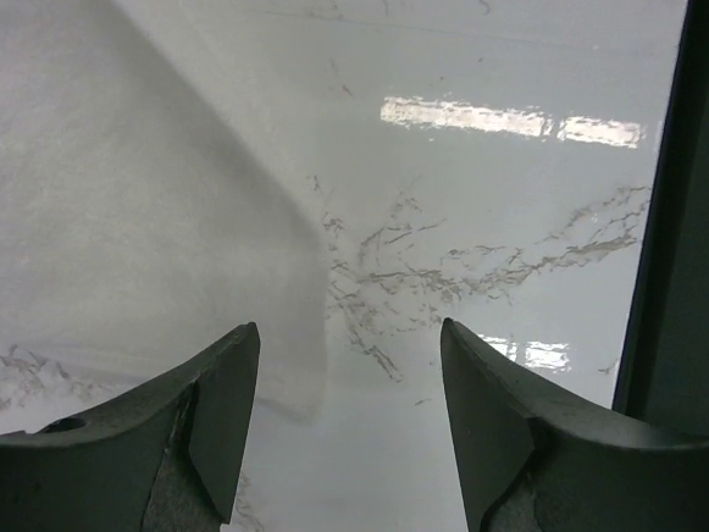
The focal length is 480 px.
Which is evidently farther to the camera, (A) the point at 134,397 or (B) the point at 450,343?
(B) the point at 450,343

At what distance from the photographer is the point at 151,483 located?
0.07m

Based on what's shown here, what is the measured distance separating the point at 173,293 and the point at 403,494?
0.13 meters

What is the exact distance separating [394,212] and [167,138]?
0.10m

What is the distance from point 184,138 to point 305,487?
0.15m

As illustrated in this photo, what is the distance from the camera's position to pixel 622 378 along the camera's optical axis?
0.647 ft

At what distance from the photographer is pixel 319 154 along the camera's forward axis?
190 millimetres

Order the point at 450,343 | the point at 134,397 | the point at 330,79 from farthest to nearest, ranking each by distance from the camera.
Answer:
the point at 330,79
the point at 450,343
the point at 134,397

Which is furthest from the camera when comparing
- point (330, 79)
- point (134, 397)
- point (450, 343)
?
point (330, 79)

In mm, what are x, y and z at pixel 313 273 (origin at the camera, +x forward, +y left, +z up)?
(195, 17, -3)

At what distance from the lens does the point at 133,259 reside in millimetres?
195

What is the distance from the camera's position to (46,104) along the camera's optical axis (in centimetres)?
18.9

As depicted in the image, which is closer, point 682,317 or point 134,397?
point 134,397

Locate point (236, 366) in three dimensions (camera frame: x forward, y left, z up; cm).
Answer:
(11.8, 2.9, -2.5)

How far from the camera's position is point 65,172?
0.630ft

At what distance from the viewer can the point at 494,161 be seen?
0.623ft

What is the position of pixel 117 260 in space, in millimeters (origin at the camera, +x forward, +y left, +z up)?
(195, 97, 2)

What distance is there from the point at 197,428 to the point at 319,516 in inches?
5.51

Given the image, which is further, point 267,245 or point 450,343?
point 267,245

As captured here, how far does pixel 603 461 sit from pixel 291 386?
0.16 meters

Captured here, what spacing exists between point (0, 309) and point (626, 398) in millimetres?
265

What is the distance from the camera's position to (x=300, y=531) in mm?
205

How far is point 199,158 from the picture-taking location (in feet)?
0.63
